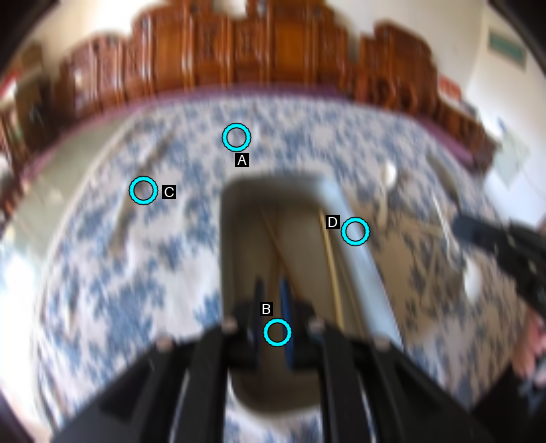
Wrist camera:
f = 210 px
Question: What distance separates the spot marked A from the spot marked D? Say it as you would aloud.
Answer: twenty-nine centimetres

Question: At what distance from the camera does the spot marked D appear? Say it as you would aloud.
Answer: eighteen centimetres

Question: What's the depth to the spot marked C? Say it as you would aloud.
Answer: twenty-seven centimetres

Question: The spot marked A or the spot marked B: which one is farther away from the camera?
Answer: the spot marked A

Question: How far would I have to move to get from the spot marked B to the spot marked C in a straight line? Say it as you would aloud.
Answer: twenty-seven centimetres

